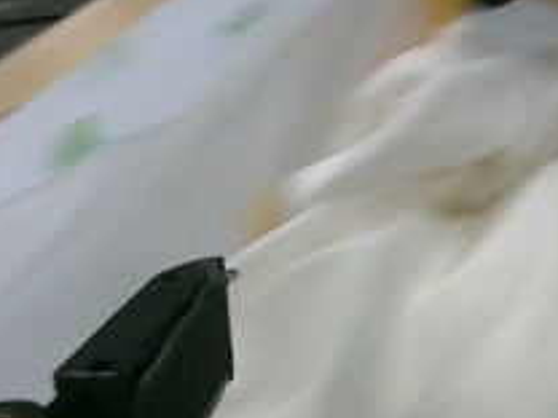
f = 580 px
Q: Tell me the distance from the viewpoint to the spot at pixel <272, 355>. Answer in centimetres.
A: 26.2
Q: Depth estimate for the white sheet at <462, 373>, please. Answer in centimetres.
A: 23.4
